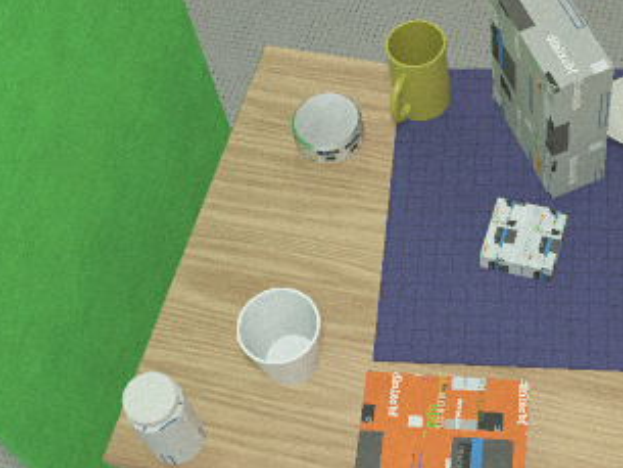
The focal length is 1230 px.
| the box near column 523, row 240 ↔ the spot at column 176, row 246 distance | 0.5 meters |
| the spot at column 434, row 115 camera depth | 1.5 meters |
| real distance the spot at column 499, row 405 to the spot at column 299, row 409 | 0.2 meters |
| camera range to the spot at column 307, row 352 | 1.3 meters |
| lens-to-spot at column 176, row 246 distance | 1.7 meters |
| the spot at column 184, row 409 / the spot at column 378, row 297 distance | 0.3 meters |
| estimated depth of the box near column 523, row 240 | 1.3 meters |
| the spot at column 184, row 409 depth from viewpoint | 1.2 meters |
